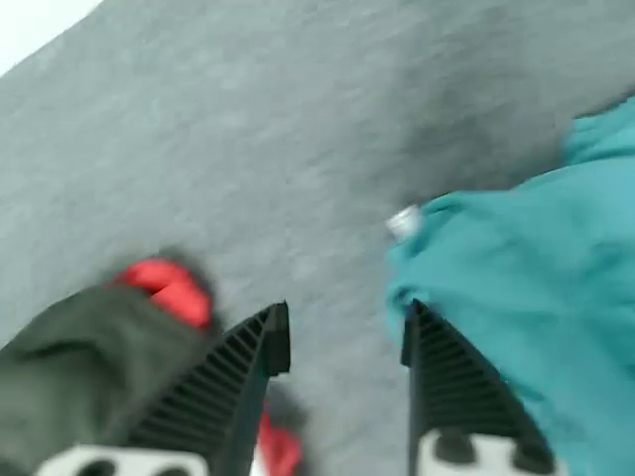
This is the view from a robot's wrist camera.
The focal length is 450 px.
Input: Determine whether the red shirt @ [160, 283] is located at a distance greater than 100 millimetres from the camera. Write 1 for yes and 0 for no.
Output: 1
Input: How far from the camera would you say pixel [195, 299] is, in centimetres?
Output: About 23.7 centimetres.
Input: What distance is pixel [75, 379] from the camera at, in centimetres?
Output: About 21.2 centimetres.
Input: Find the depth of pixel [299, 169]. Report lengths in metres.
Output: About 0.257 metres.
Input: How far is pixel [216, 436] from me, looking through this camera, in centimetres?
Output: About 8.3 centimetres.
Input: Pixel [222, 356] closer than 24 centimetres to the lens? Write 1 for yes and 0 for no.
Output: 1
